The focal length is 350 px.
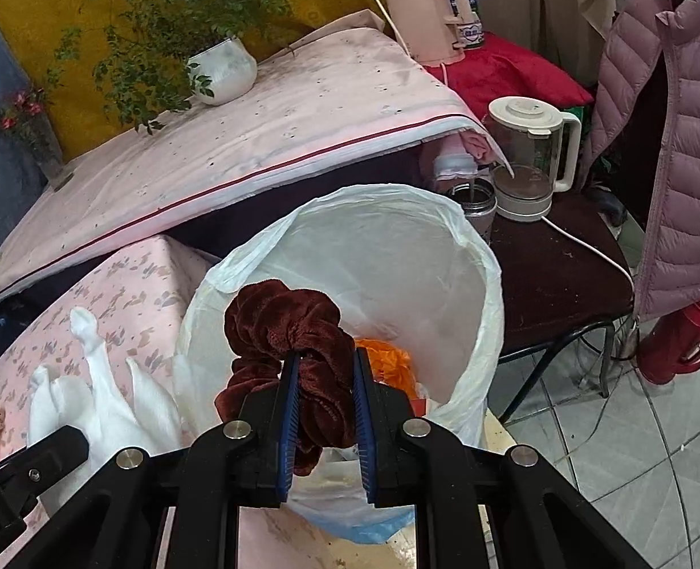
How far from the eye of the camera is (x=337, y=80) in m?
0.559

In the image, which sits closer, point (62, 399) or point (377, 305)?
point (62, 399)

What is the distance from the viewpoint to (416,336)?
0.408 m

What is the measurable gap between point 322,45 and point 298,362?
92.5cm

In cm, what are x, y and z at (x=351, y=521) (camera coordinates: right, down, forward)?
(0.4, 14.6, 18.3)

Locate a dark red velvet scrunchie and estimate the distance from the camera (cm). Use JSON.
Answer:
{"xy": [288, 331], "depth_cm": 11.5}

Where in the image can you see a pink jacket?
[690,120]

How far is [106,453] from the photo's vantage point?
0.114 m

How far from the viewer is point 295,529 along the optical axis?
0.220 metres

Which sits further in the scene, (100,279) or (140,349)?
(100,279)

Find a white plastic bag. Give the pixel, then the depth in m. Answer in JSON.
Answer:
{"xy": [399, 257], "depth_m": 0.345}

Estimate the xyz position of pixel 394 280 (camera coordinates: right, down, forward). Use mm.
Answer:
(47, -4, 373)

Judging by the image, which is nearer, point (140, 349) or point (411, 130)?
point (140, 349)

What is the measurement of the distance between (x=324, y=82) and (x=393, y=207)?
0.406 metres

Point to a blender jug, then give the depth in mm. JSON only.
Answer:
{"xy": [530, 154], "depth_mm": 542}

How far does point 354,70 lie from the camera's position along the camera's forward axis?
578 mm

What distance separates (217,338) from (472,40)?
2.742 feet

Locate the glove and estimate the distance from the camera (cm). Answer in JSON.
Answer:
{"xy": [109, 399], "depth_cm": 13.3}

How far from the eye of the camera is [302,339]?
0.111 m

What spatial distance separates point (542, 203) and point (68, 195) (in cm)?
116.7

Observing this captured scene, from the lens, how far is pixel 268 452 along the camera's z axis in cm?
7.2

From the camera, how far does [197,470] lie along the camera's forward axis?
62 mm
